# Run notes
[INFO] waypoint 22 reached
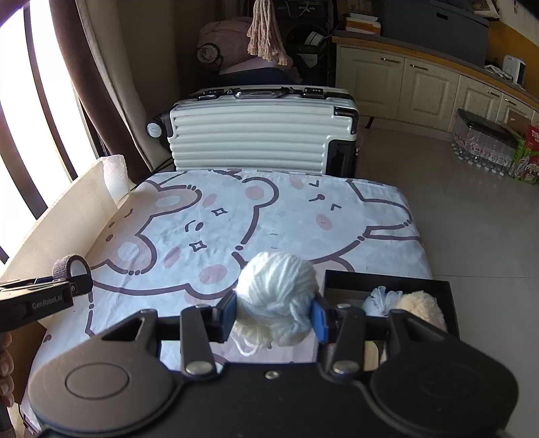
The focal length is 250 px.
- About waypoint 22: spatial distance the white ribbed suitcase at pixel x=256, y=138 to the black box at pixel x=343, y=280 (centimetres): 40.4
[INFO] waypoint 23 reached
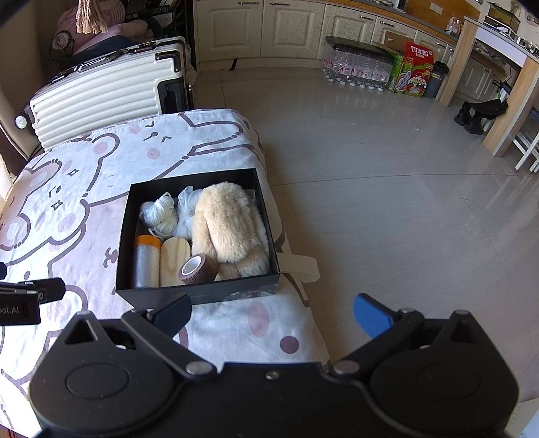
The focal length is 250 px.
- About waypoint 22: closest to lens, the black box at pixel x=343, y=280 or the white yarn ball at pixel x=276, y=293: white yarn ball
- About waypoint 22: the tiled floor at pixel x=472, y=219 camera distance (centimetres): 75.0
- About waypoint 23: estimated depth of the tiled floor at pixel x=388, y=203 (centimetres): 70.5
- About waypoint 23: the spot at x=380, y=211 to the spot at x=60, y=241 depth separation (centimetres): 33.4
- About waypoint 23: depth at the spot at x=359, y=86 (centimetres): 121.3
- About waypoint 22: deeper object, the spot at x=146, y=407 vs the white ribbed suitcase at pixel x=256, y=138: white ribbed suitcase at pixel x=256, y=138
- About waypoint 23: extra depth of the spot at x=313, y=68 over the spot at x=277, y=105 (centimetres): 32.8
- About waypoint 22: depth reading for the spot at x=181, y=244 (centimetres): 48.1
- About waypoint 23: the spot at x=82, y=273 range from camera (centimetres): 32.2
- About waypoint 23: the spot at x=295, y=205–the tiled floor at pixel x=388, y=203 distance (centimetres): 29.2
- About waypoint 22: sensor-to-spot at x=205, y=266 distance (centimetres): 44.1
